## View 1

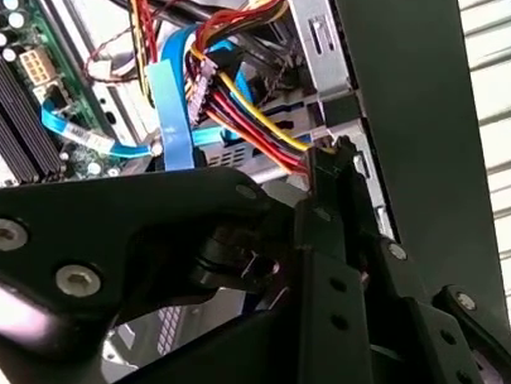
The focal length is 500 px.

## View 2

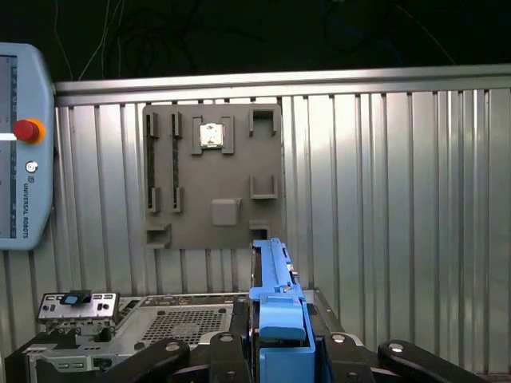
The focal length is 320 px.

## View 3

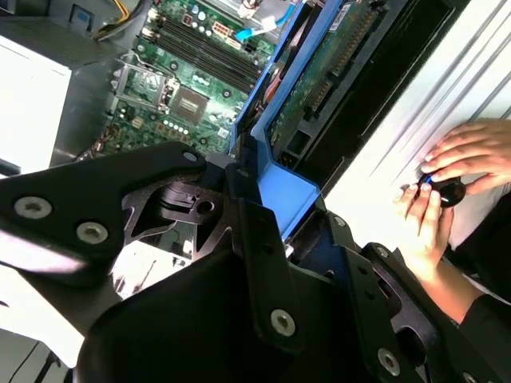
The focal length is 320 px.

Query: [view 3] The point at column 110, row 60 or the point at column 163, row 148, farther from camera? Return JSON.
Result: {"answer": "point at column 110, row 60"}
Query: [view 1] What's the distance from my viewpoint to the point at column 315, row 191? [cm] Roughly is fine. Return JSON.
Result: {"answer_cm": 13}
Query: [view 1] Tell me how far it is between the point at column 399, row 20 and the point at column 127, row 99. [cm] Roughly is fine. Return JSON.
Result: {"answer_cm": 22}
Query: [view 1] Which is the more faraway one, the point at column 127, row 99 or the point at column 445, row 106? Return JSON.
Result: {"answer": "point at column 127, row 99"}
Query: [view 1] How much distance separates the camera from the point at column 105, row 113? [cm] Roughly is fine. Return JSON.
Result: {"answer_cm": 34}
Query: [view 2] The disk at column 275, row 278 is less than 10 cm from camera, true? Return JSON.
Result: {"answer": false}
